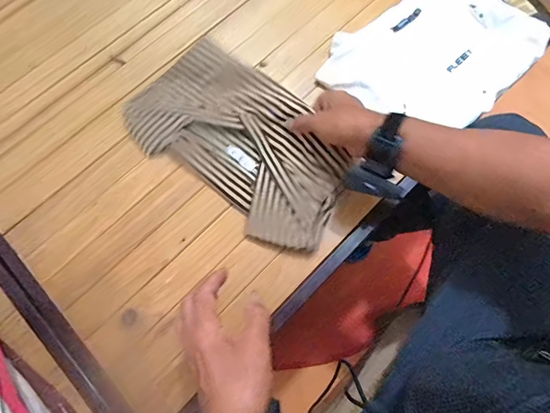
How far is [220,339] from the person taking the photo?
0.307 meters

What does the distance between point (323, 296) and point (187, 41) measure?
0.589m

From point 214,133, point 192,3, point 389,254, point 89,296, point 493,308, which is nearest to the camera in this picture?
point 493,308

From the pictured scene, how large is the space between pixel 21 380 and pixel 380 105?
59.8 cm

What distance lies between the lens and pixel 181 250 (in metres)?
0.490

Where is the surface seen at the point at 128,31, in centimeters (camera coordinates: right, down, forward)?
(-26.4, -31.6, 63.2)

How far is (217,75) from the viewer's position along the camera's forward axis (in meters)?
0.535

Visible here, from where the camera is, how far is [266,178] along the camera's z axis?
0.496 m

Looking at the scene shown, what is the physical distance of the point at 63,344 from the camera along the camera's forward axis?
45.4 centimetres

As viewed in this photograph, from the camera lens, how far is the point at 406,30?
1.878 ft

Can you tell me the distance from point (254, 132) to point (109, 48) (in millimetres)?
325

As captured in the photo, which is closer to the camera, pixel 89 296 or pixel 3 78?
pixel 89 296

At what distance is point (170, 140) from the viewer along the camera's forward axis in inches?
20.20

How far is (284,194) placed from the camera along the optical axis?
48.6 centimetres

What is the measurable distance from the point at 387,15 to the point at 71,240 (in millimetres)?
598

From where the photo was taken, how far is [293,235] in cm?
47.1

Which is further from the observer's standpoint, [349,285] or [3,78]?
[349,285]

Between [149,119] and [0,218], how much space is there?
0.252 m

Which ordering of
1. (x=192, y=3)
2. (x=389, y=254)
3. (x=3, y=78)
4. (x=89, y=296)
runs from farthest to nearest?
(x=389, y=254) → (x=192, y=3) → (x=3, y=78) → (x=89, y=296)

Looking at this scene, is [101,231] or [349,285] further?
[349,285]

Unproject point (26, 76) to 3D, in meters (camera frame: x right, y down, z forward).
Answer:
(-0.413, -0.216, 0.583)

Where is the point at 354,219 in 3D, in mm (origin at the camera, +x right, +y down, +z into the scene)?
(109, 18, 482)

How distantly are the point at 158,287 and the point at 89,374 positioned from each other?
13.3 cm
